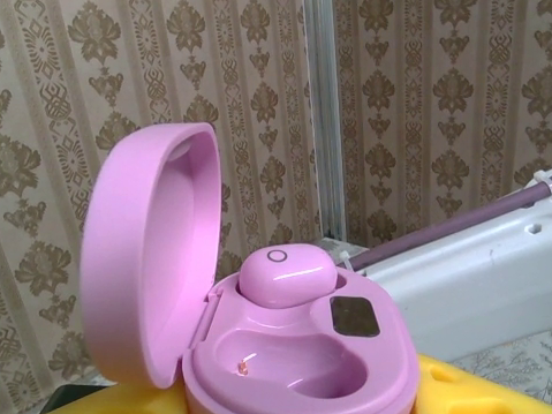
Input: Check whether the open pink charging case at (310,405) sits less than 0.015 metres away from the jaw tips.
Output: no
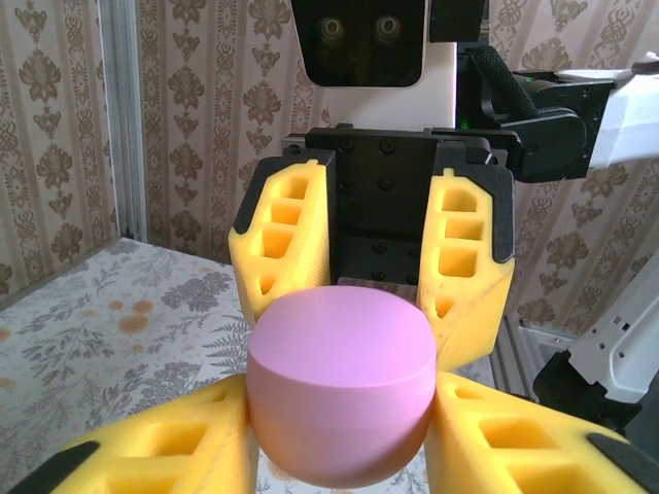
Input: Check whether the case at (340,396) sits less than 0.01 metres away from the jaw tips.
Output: no
